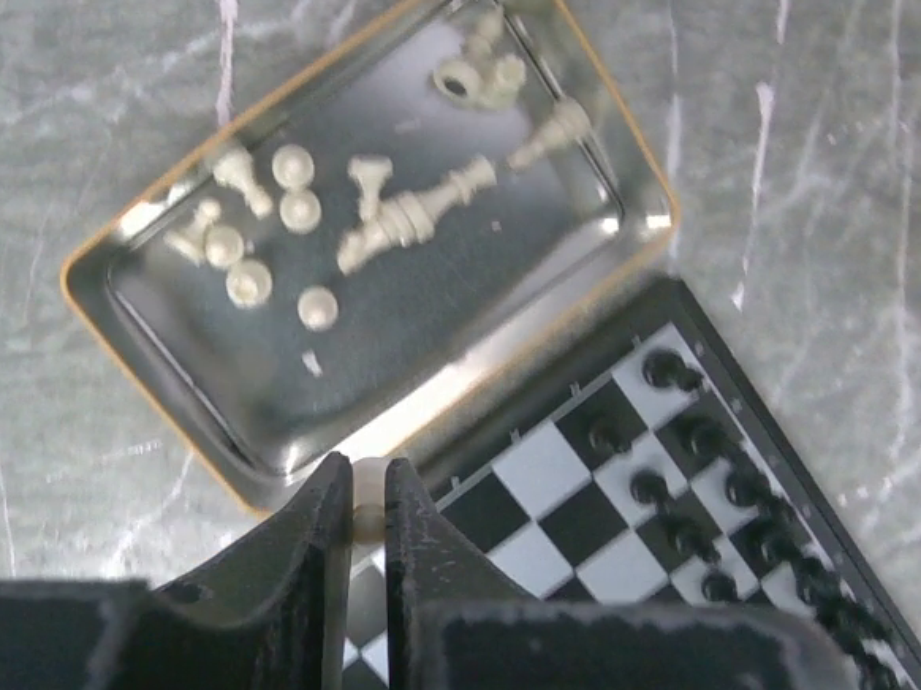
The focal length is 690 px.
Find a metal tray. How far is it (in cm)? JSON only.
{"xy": [464, 304], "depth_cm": 28.7}
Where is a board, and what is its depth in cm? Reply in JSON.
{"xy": [627, 489], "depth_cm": 29.5}
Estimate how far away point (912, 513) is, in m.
0.331
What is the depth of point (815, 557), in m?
0.309
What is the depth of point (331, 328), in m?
0.283
